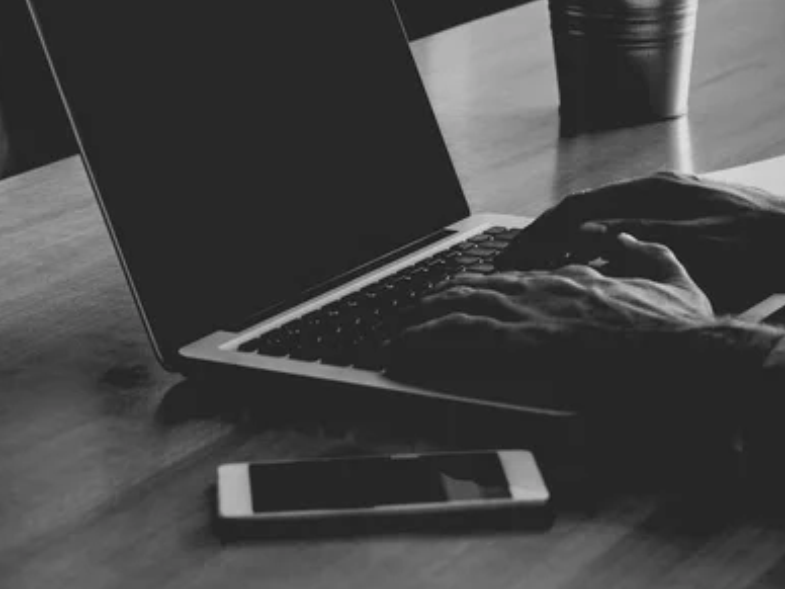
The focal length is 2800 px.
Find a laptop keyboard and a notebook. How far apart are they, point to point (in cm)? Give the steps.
Laptop keyboard: at (375, 308), depth ≈ 131.9 cm
Notebook: at (257, 134), depth ≈ 137.8 cm
Gap across the image ≈ 10.4 cm
Depth gap = 137.8 − 131.9 = 5.9 cm
Distance = √(gap across the image² + depth gap²) = √(10.4² + 5.9²) = 12.0 cm
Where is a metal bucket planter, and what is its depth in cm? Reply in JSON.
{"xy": [624, 47], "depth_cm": 171.6}
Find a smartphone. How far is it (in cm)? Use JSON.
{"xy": [381, 486], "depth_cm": 115.6}
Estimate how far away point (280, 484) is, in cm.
116.2
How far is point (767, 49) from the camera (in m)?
1.915
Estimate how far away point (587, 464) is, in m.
1.194
